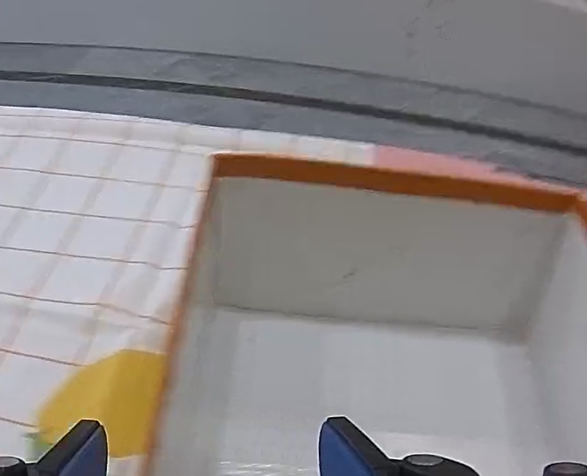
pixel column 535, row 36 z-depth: 157 centimeters
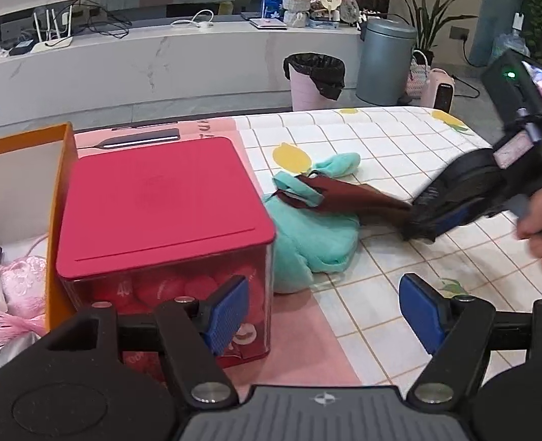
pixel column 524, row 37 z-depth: 203 centimeters
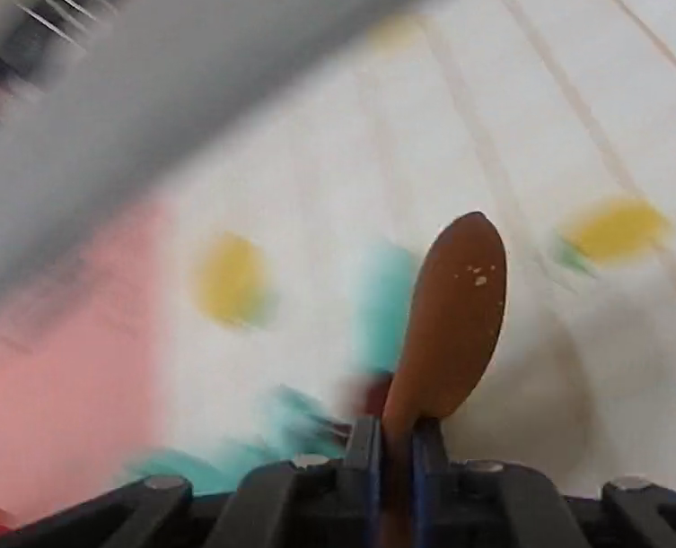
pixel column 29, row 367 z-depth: 49 centimeters
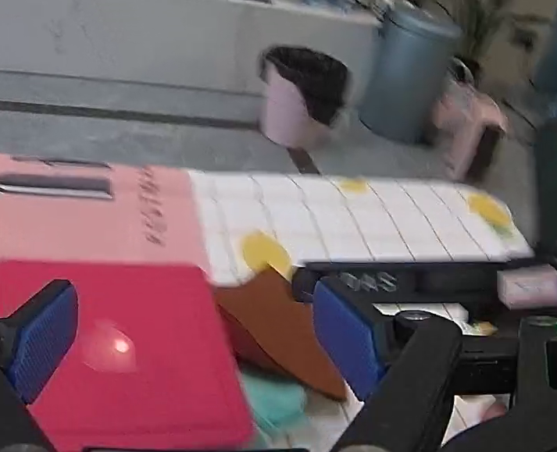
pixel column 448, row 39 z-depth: 164 centimeters
